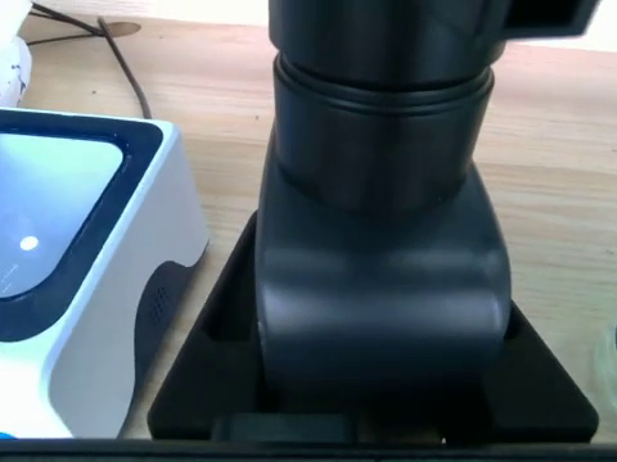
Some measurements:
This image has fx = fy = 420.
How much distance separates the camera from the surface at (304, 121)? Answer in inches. 2.4
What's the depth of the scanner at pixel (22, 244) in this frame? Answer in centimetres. 13.1
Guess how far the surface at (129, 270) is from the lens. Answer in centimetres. 13.3
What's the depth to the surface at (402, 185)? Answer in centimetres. 6.4
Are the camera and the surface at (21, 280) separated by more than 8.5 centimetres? yes
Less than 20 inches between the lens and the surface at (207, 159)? yes
